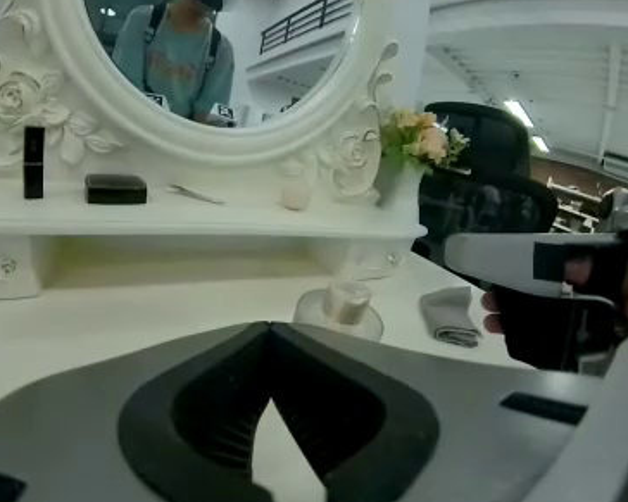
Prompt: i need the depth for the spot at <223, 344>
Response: Somewhere near 90 mm.

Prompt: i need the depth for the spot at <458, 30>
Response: Somewhere near 1774 mm.

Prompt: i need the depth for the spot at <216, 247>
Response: Somewhere near 370 mm.

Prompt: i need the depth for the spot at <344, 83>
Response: Somewhere near 375 mm.

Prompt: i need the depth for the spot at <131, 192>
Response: Somewhere near 226 mm.

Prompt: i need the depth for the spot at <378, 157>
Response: Somewhere near 480 mm.

